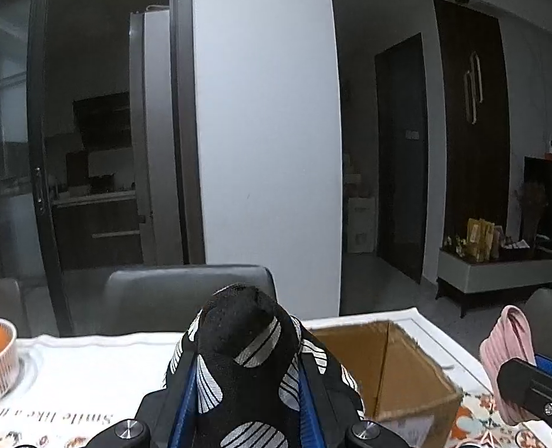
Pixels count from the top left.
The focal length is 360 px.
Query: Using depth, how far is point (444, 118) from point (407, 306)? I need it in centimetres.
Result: 138.3 centimetres
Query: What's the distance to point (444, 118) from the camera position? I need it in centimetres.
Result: 233.5 centimetres
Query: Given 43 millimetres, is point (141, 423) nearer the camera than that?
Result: no
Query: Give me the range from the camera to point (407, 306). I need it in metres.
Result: 2.420 metres
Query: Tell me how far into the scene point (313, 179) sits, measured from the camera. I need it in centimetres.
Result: 147.8 centimetres
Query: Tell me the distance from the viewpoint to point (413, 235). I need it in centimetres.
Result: 297.9 centimetres
